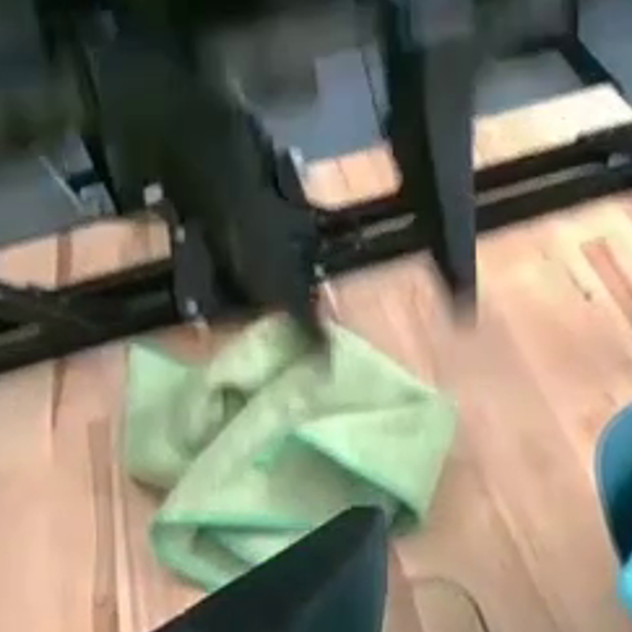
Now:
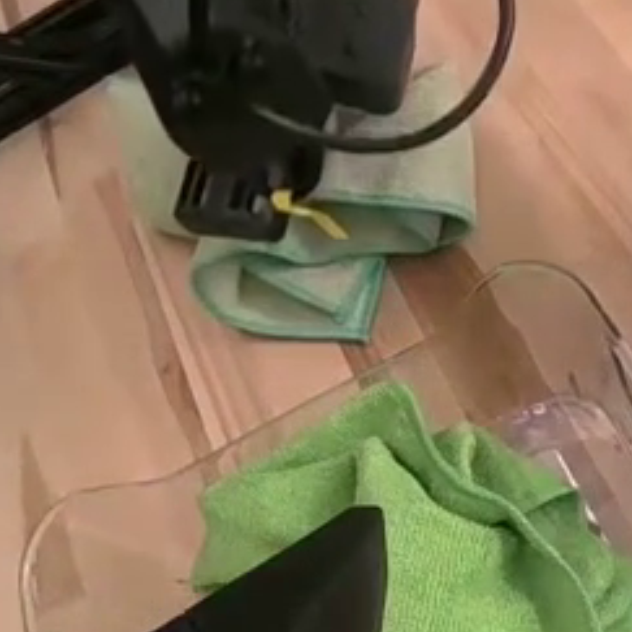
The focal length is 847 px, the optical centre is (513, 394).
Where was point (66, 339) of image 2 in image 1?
[16, 559]
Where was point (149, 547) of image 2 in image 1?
out of view
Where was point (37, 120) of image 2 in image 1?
[54, 359]
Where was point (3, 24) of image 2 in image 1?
[52, 282]
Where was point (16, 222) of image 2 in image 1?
[6, 444]
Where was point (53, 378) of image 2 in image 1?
out of view
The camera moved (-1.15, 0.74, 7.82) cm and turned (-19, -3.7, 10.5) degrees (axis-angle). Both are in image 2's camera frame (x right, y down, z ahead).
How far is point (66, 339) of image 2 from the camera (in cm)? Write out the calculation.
In image 1: (16, 559)
Lens distortion: small
With the camera's turn undone = (16, 559) rotated by (19, 3.7, -10.5) degrees = (109, 354)
Shift in x = 109 - 66 = 43 px
Pixels from centre = 109 - 513 = -404 px
Depth = (focal length * move right - pixels from centre * move ahead) / shift = (847 * (-1.15) - (-404) * 7.82) / 43 = (-974.05 - (-3159.28)) / 43 = 2185.23 / 43 = 50.8 cm
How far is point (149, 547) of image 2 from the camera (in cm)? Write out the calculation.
In image 1: out of view, so can't triangulate
Depth: about 44.8 cm
